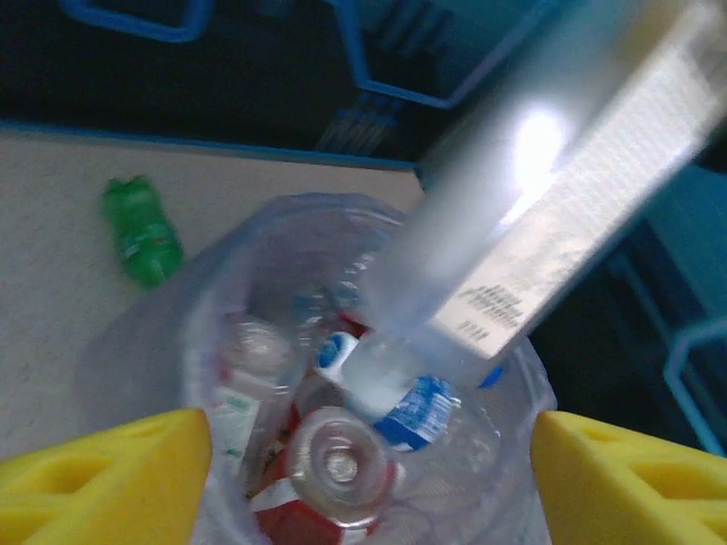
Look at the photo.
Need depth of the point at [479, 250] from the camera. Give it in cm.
14.9
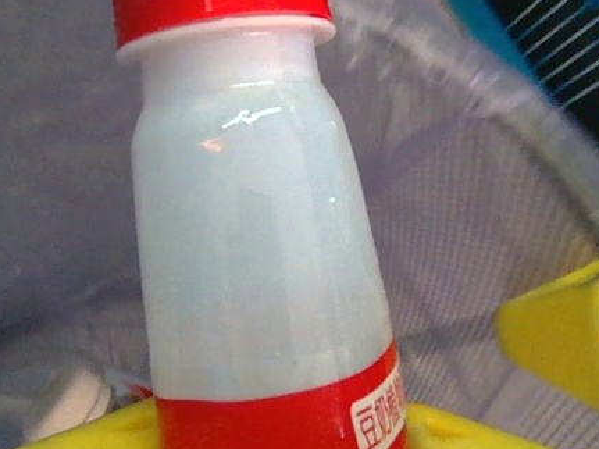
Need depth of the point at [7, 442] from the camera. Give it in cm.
21.1
